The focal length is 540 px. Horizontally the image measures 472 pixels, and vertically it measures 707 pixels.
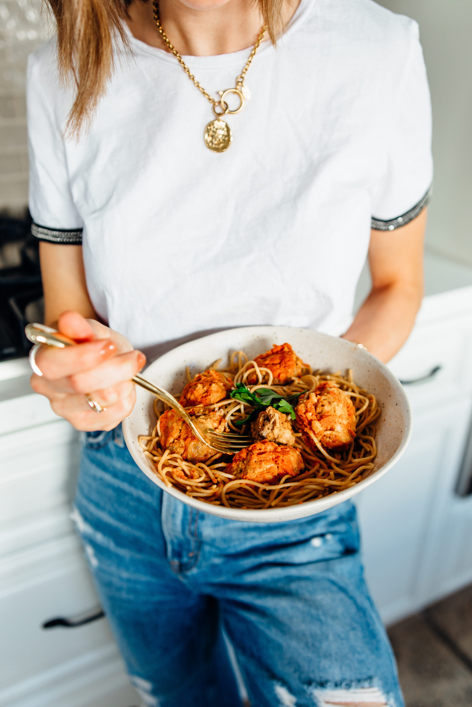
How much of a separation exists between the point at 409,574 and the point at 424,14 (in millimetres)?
1363

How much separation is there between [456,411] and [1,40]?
4.51 ft

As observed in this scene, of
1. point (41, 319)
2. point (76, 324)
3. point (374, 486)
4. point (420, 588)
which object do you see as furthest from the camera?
point (420, 588)

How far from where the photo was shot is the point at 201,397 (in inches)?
25.1

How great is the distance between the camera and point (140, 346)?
0.77 metres

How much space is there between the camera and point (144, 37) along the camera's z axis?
742 mm

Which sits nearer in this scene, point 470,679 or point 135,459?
point 135,459

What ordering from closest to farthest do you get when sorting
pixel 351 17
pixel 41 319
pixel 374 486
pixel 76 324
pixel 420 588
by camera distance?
pixel 76 324
pixel 351 17
pixel 41 319
pixel 374 486
pixel 420 588

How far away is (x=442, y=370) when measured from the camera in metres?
1.18

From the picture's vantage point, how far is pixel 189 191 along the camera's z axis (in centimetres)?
70

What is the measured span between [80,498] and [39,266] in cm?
52

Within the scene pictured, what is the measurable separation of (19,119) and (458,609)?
5.86ft

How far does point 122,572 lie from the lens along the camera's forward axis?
82 centimetres

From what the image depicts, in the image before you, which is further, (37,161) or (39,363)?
(37,161)

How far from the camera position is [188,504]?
551mm

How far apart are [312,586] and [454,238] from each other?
0.88 meters

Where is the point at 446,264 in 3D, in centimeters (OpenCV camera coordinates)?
(48, -20, 123)

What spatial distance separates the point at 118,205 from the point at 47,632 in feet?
2.70

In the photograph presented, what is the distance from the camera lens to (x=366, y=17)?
0.70 meters

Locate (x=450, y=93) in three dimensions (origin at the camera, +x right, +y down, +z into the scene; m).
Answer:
(0.46, -0.56, 1.16)

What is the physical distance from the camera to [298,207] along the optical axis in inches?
27.5

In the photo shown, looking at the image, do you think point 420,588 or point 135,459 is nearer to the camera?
point 135,459

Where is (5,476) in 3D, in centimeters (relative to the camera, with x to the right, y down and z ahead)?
(-37, 20, 87)
